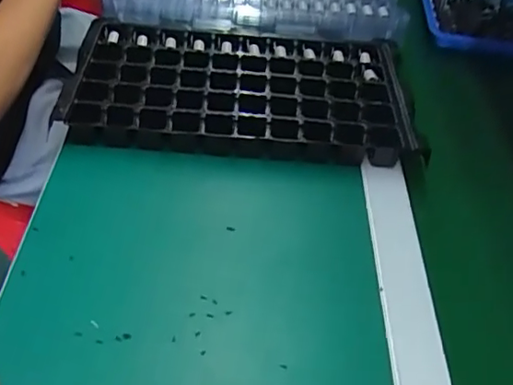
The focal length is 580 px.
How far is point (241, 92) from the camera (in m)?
0.610
